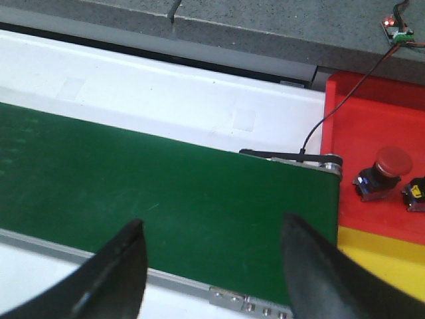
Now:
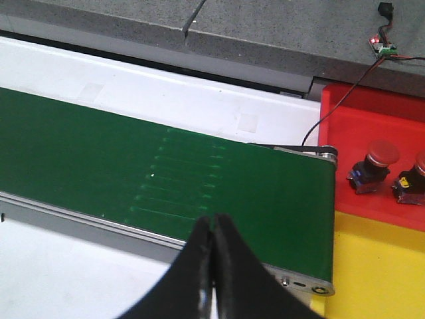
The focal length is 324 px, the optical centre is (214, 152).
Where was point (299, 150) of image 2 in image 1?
[299, 160]
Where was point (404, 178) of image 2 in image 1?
[416, 186]
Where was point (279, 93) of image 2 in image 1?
[279, 82]
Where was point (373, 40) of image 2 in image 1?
[387, 23]
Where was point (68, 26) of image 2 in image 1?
[42, 13]
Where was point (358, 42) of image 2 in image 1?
[370, 25]
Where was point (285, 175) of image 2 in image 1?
[283, 192]
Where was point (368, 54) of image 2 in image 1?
[380, 41]
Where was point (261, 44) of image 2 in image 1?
[258, 30]
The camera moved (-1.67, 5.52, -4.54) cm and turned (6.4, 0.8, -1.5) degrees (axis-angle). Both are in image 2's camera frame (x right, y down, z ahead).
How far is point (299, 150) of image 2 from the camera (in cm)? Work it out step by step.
In image 1: (299, 160)
Lens distortion: small
Without the rotation = (299, 160) rotated by (-6.4, -0.8, 1.5) degrees = (294, 199)
Parallax in y = 199 - 150 = 49 px
Pixels from centre = 199 - 152 = 47 px
Depth = (focal length * move down - pixels from centre * move ahead) / parallax = (324 * 5.52 - 47 * (-4.54)) / 49 = (1788.48 - (-213.38)) / 49 = 2001.86 / 49 = 40.9 cm
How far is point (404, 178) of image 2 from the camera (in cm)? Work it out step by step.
In image 1: (416, 186)
Lens distortion: small
Without the rotation = (416, 186) rotated by (-6.4, -0.8, 1.5) degrees = (412, 228)
Parallax in y = 228 - 178 = 50 px
Pixels from centre = 228 - 152 = 76 px
Depth = (focal length * move down - pixels from centre * move ahead) / parallax = (324 * 5.52 - 76 * (-4.54)) / 50 = (1788.48 - (-345.04)) / 50 = 2133.52 / 50 = 42.7 cm
